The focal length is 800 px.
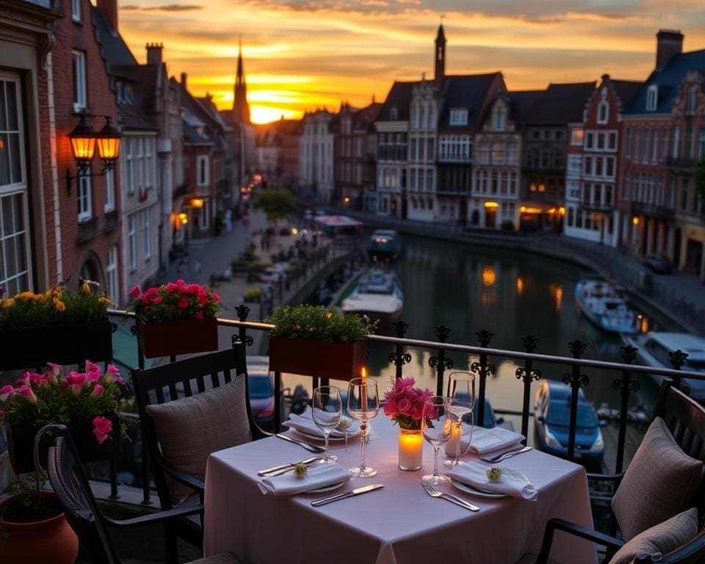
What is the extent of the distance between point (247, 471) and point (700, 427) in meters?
2.05

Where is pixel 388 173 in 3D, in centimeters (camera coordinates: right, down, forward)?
(332, -1011, 7419)

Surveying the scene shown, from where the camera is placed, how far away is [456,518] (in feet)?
10.4

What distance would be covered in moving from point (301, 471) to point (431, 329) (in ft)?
99.3

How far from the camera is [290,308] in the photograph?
5055 mm

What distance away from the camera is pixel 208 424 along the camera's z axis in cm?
427

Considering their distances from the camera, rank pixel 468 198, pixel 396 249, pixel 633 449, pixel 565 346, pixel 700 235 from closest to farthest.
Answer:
1. pixel 633 449
2. pixel 565 346
3. pixel 700 235
4. pixel 396 249
5. pixel 468 198

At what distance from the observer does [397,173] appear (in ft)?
239

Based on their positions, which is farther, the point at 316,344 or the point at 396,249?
the point at 396,249

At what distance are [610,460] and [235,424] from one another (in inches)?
599

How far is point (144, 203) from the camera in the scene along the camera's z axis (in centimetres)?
2559

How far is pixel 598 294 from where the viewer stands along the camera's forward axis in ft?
114

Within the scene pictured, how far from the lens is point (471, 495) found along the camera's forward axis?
132 inches

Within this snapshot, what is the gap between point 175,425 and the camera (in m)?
4.13

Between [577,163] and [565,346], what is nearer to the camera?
[565,346]

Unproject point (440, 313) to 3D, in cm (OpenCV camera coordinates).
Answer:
(408, 145, 3700)

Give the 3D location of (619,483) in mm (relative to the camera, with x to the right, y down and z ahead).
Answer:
(1425, 1076, 4246)

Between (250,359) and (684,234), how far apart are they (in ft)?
93.0

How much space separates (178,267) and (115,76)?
11.0 metres

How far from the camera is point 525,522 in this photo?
3.43 metres

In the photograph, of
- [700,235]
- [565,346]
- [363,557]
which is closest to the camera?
[363,557]

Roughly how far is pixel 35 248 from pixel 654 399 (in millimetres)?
19796

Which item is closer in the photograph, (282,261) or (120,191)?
(120,191)
